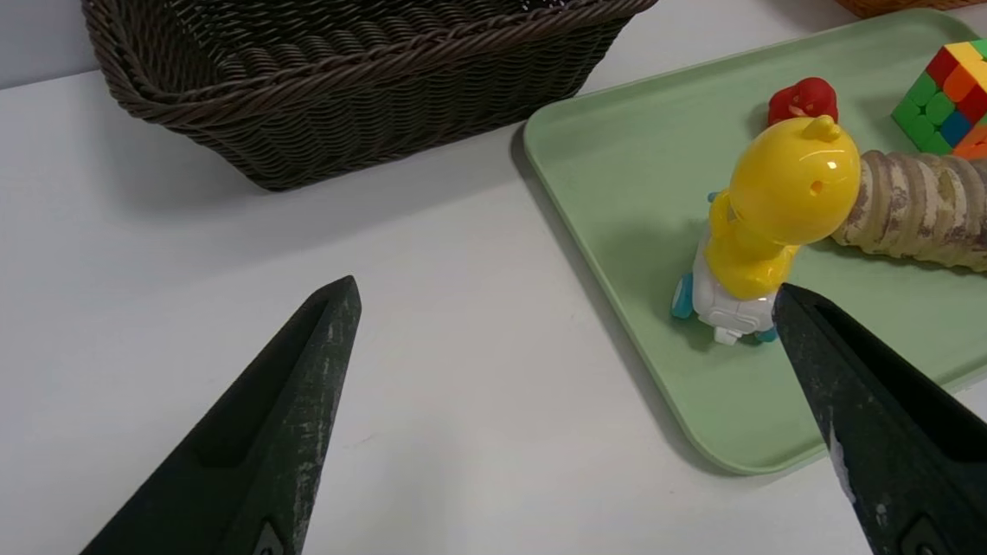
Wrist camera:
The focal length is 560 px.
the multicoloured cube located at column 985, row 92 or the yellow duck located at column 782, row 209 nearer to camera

the yellow duck

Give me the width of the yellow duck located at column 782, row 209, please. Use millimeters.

roughly 47 millimeters

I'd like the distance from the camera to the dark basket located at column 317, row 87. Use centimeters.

roughly 25.9 centimeters

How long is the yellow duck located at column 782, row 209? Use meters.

roughly 0.086 meters

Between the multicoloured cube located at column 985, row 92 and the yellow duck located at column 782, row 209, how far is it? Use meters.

roughly 0.219 meters

